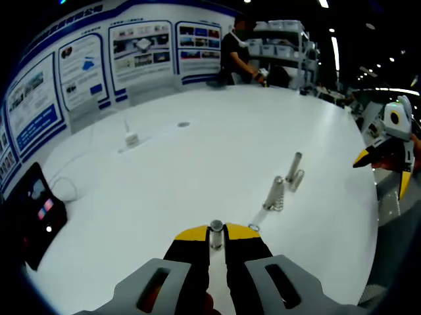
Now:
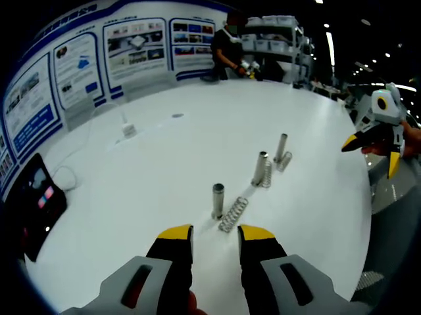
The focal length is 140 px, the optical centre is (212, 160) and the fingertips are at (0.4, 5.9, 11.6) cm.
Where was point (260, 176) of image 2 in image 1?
[273, 199]
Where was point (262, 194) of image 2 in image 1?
[273, 217]
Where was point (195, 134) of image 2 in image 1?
[202, 146]
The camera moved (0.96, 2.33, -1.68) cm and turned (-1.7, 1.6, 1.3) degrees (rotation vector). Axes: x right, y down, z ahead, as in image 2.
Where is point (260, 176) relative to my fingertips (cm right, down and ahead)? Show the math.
Match in image 1: (273, 199)
Lens distortion: too large to triangulate
Estimated depth ≈ 19.4 cm
Right of the camera ≈ 7.0 cm
Down from the camera ≈ 2.3 cm
Offset = (right, down, depth) - fingertips = (7.0, 2.3, 19.4) - (0.4, 5.9, 11.6) = (6.6, -3.6, 7.8) cm
Between the fingers? no
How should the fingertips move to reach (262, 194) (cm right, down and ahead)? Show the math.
Match in image 1: (273, 217)
Lens distortion: too large to triangulate
Estimated depth ≈ 19.1 cm
Right of the camera ≈ 7.2 cm
Down from the camera ≈ 5.0 cm
Offset = (right, down, depth) - fingertips = (7.2, 5.0, 19.1) - (0.4, 5.9, 11.6) = (6.8, -0.9, 7.5) cm
Between the fingers? no
